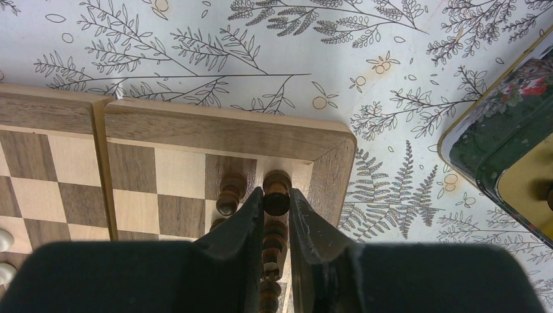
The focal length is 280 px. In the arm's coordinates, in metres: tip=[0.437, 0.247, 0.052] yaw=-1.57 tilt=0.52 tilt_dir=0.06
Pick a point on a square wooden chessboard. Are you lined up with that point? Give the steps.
Square wooden chessboard: at (114, 165)
Spot straight below the gripper: (277, 192)
Offset right in the image ≈ -0.098 m
Offset up in the image ≈ 0.009 m
Image right, in the arm's axes = (cos(yaw), sin(yaw)) = (cos(-1.57), sin(-1.57)) = (0.001, -1.000)
Image up, in the arm's axes = (-sin(yaw), cos(yaw)) = (1.000, 0.001)
Move = offset right × image right + offset up × image up = -0.098 × (0.001, -1.000) + 0.009 × (1.000, 0.001) = (0.009, 0.098) m
New position = tip + move = (0.437, 0.247) + (0.009, 0.098) = (0.446, 0.345) m
Length of the move = √(0.009² + 0.098²) = 0.098 m
Lined up (within 0.02 m)? 0.098 ≥ 0.02, so no
